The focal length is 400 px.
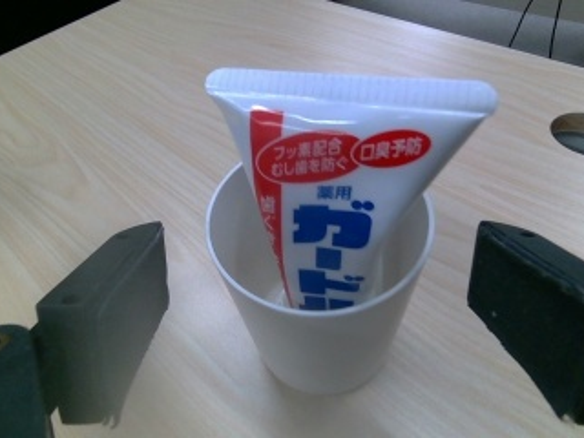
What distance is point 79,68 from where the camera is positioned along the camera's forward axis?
1.357 ft

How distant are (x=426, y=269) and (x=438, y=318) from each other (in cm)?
3.1

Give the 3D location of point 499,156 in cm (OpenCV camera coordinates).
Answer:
(14.6, -4.4, 28.2)

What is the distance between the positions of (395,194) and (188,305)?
0.547 feet

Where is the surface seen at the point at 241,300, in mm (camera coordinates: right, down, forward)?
(-16, 26, 125)

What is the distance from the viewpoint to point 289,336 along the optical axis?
0.425ft

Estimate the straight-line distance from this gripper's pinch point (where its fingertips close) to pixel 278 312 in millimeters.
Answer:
21

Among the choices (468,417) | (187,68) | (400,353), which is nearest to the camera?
(468,417)

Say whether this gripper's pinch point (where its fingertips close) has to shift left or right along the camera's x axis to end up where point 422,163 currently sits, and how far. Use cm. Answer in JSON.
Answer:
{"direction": "right", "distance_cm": 2.2}

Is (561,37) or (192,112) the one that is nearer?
(192,112)

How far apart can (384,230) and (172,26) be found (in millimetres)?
458

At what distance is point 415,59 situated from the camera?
369 mm

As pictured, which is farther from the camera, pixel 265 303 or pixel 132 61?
pixel 132 61

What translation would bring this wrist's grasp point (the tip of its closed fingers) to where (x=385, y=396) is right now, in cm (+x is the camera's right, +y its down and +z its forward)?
(3.8, 7.5, 7.3)

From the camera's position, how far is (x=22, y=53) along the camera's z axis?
44.9 centimetres

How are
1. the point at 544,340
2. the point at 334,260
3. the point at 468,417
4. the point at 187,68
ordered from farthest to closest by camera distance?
1. the point at 187,68
2. the point at 468,417
3. the point at 334,260
4. the point at 544,340

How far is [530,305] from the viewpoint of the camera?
7.8 cm

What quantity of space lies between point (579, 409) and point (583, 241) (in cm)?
20.3

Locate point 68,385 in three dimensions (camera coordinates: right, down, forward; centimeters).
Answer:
(-3.8, 2.8, 6.5)

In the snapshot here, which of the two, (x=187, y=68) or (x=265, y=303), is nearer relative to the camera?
(x=265, y=303)

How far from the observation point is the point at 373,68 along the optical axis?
0.366 metres

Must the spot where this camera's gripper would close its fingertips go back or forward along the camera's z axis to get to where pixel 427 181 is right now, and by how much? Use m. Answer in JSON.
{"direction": "back", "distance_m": 0.022}

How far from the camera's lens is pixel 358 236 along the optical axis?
0.317 ft

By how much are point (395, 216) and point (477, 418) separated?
136 mm

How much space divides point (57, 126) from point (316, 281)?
338 mm

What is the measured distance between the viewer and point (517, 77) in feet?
1.115

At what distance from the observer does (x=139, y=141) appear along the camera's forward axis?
0.324 meters
